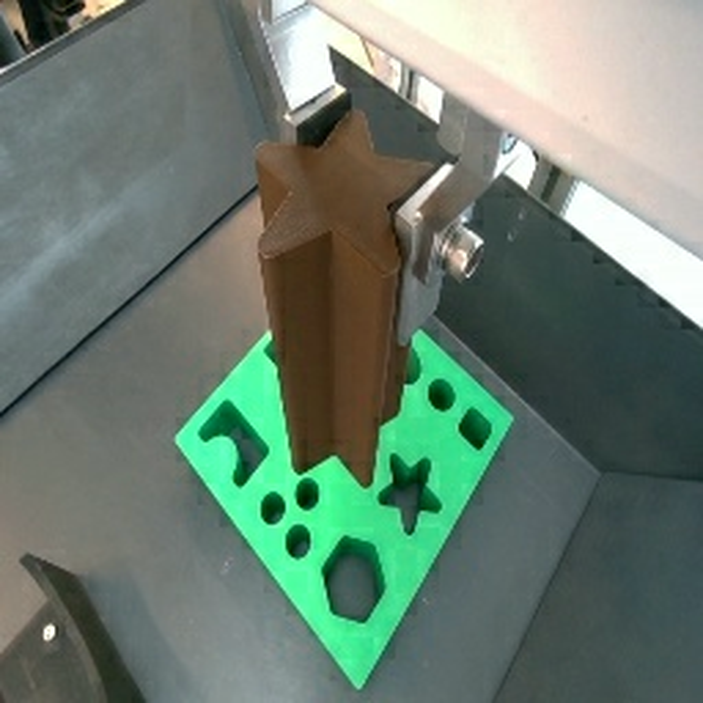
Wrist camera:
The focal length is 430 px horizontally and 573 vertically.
(1) Estimate the real-world distance between the surface at x=380, y=679 and the surface at x=344, y=64. Measure in inches. Roughly is fine.
Solution: 18 inches
(2) what is distance of the surface at x=380, y=679 to the camera
Measure in inches. Roughly is fine.
Solution: 15 inches
(3) From where this photo was taken, how far away is the surface at x=484, y=322? Measure in inches. Roughly is fine.
Solution: 19 inches
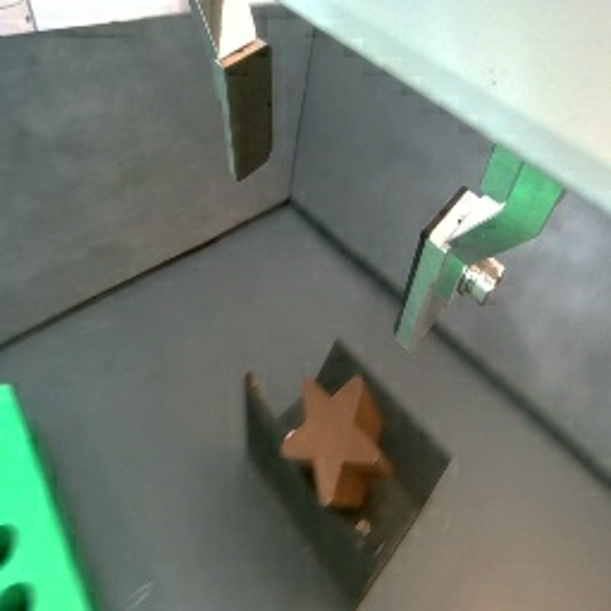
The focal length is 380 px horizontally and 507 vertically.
(4) Estimate the real-world distance between the surface at x=292, y=473 and the surface at x=106, y=390. Measure in inches. Roughly is fine.
Solution: 7 inches
(5) what is distance of the surface at x=251, y=538 to the camera
Measure in inches. Roughly is fine.
Solution: 11 inches
(6) From where this photo was taken, how far away is the surface at x=36, y=170? Measure in inches. Roughly is fine.
Solution: 14 inches
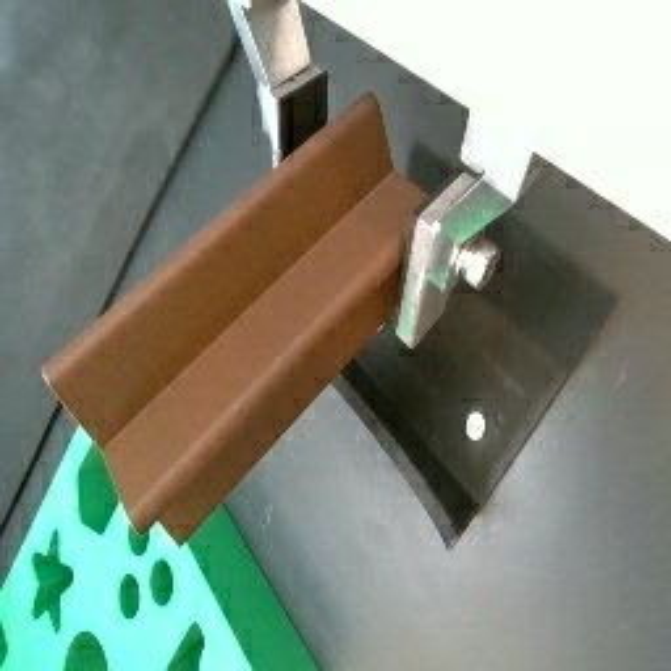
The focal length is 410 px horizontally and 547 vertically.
(7) Estimate the real-world distance between the surface at x=381, y=530 and the surface at x=137, y=473. Measure in inches. Roughly is fine.
Solution: 7 inches
(8) what is distance of the surface at x=515, y=609 to the camera
Measure in inches. Roughly is fine.
Solution: 8 inches
(9) From where this photo was taken, how far away is the surface at x=667, y=418? Measure in inches. Roughly is fine.
Solution: 8 inches
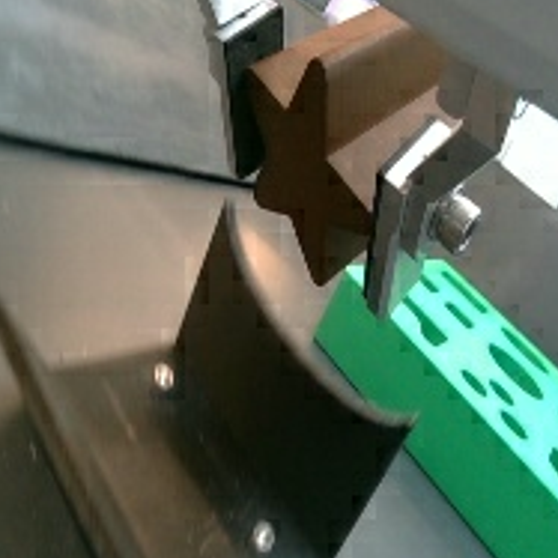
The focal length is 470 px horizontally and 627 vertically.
(10) Estimate the real-world distance between the surface at x=61, y=129 and the surface at x=165, y=207. Measure in inches. Roughly is fine.
Solution: 3 inches
(11) what is distance of the surface at x=165, y=207 to the camera
Measure in inches. Roughly is fine.
Solution: 15 inches
(12) From where this photo was taken, how far away is the surface at x=61, y=129? Measure in inches. Roughly is fine.
Solution: 14 inches
